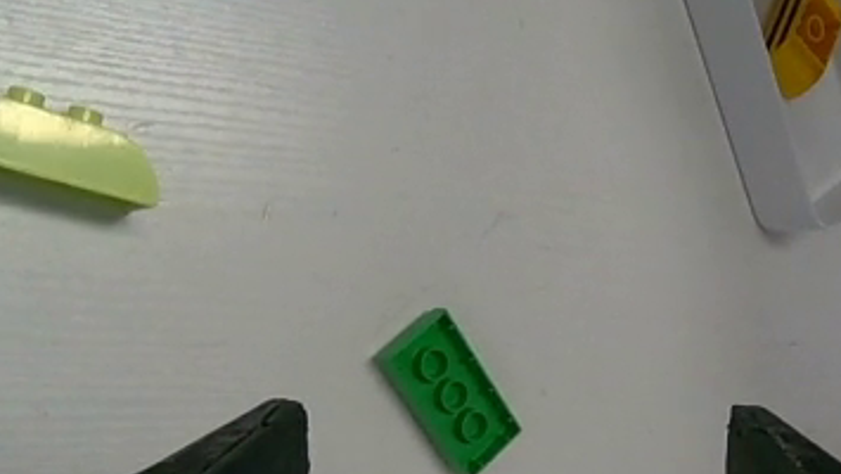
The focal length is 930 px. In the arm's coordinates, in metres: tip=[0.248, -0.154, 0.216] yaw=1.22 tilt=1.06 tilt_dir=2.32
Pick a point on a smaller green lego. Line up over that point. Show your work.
Smaller green lego: at (429, 363)
Spot straight below the gripper: (145, 371)
Error right in the image ~ 0.105 m
Error up in the image ~ 0.001 m
Image right, in the arm's axes = (cos(yaw), sin(yaw)) = (cos(1.22), sin(1.22)) = (0.344, 0.939)
Image up, in the arm's axes = (-sin(yaw), cos(yaw)) = (-0.939, 0.344)
Move = error right * image right + error up * image up = 0.105 * (0.344, 0.939) + 0.001 * (-0.939, 0.344) = (0.035, 0.099) m
Goal = tip + move = (0.248, -0.154) + (0.035, 0.099) = (0.283, -0.055) m
Length of the move = sqrt(0.035**2 + 0.099**2) = 0.105 m
Lined up before moving (within 0.02 m)? 0.105 >= 0.02, so no
